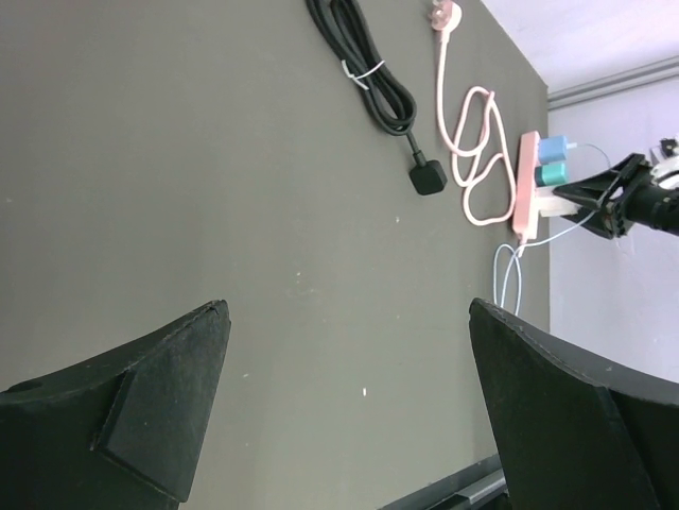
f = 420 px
I need to know which is nearer the camera, pixel column 552, row 88 or pixel column 279, row 438. -> Pixel column 279, row 438
I need to know which is nearer the camera, pixel column 530, row 270 or pixel column 438, row 29. -> Pixel column 438, row 29
I need to know which is nearer the camera, pixel column 114, row 360 or pixel column 653, row 72. -> Pixel column 114, row 360
how far away is pixel column 205, row 257 from the camera in this shot
Round it. -> 29 cm
